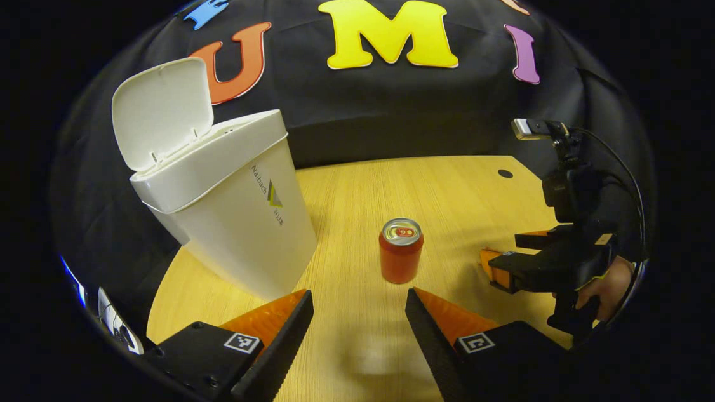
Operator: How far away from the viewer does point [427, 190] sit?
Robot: Its depth is about 49.9 centimetres.
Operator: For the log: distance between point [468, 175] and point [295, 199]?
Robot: About 48.8 centimetres apart.
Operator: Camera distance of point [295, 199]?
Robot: I'd estimate 30.1 centimetres.
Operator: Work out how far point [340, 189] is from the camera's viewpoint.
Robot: I'd estimate 54.8 centimetres.
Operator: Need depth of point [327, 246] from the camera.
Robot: It's about 38.8 centimetres away.
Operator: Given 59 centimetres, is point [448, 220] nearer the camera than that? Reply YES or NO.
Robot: YES
